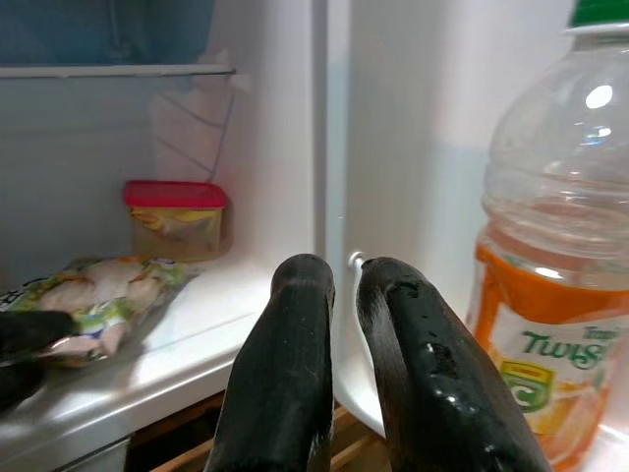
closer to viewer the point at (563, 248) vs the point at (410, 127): the point at (563, 248)
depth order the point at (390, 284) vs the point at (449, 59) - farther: the point at (449, 59)
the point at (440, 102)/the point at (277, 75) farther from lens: the point at (277, 75)
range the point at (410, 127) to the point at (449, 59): 36 mm
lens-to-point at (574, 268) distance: 131 mm
